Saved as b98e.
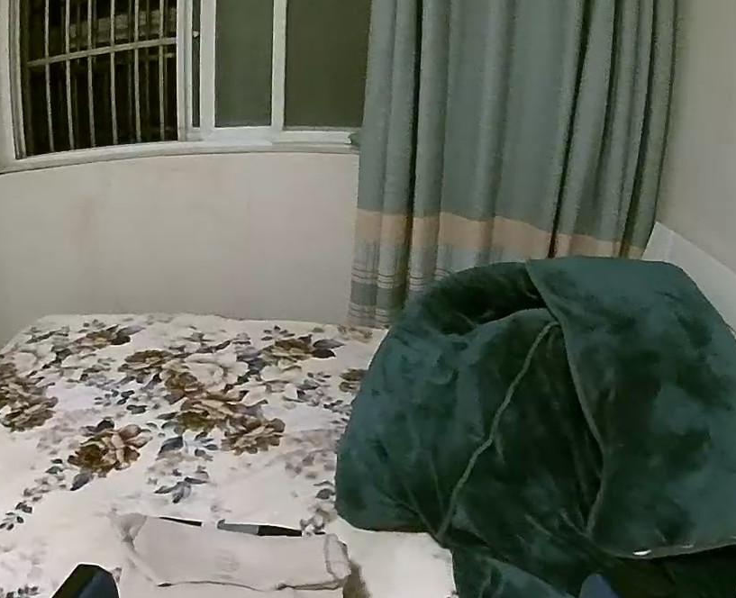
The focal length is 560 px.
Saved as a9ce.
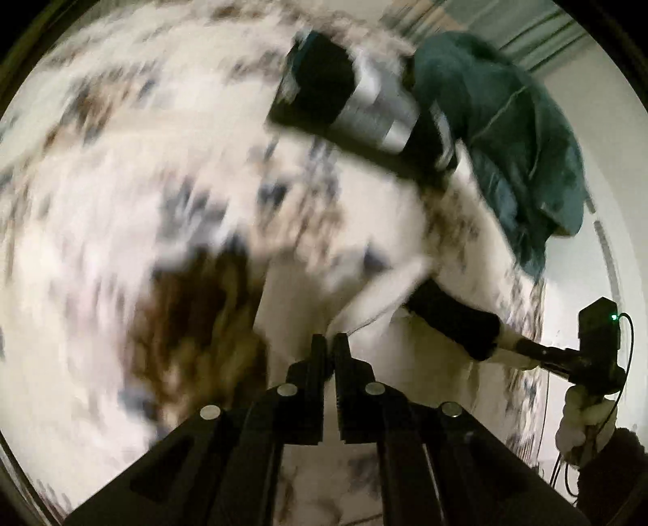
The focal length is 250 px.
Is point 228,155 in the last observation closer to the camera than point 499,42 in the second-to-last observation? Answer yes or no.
yes
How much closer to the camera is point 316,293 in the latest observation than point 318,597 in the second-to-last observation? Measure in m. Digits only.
0.330
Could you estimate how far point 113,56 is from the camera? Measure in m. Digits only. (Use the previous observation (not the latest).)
1.275
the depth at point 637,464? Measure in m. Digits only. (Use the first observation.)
0.570
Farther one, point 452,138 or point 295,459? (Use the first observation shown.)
point 452,138
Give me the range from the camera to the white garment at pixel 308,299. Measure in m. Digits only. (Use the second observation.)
0.245
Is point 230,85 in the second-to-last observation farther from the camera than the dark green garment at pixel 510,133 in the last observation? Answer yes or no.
yes
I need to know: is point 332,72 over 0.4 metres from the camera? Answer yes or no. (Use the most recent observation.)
no
